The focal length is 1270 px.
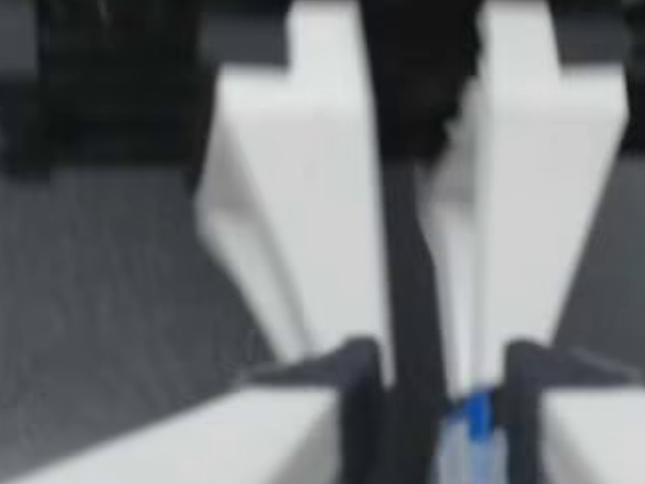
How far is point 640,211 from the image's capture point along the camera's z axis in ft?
1.31

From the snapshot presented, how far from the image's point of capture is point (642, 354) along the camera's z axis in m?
0.37

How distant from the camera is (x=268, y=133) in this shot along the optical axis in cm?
17.5

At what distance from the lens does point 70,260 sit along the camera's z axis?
0.39 m

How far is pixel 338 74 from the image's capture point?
180 mm

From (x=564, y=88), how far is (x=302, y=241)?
44 mm

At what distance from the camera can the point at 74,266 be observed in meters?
0.39

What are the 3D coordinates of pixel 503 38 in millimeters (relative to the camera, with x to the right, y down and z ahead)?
(27, -30, 186)

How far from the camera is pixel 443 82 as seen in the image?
20.1 cm

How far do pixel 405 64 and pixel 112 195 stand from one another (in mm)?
217

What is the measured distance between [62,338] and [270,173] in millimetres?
211

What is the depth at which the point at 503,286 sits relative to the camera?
0.17 m

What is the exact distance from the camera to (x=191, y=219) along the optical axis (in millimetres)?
397

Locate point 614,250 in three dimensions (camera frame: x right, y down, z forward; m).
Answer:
(0.091, 0.003, 0.390)

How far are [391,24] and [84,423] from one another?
19.4 cm

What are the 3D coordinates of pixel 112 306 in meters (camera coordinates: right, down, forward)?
(-0.062, 0.019, 0.377)

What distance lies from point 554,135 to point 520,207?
12mm
